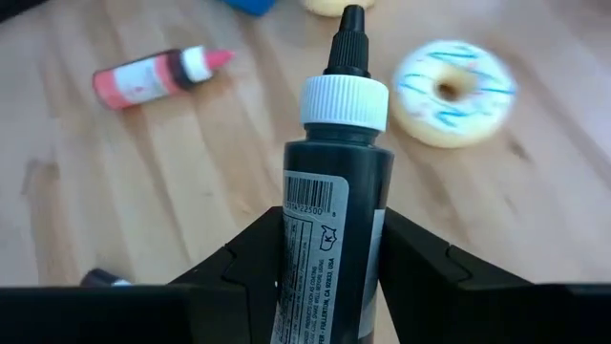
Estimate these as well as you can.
- If the image were rotated 180 degrees in its own plane, which side of the smooth cylindrical bottle located at <166, 73> would the black squeeze bottle located at <338, 167> be on, right or left?
A) left B) right
- A) left
- If you slide a sheet of paper up over the printed photo from its bottom edge, which of the black squeeze bottle located at <338, 167> or the smooth cylindrical bottle located at <166, 73> gets hidden first?
A) the smooth cylindrical bottle B) the black squeeze bottle
- B) the black squeeze bottle
- For someone opposite the camera, to bring the black squeeze bottle located at <338, 167> closer to the smooth cylindrical bottle located at <166, 73>, should I say move it to your left or right?
A) right B) left
- A) right
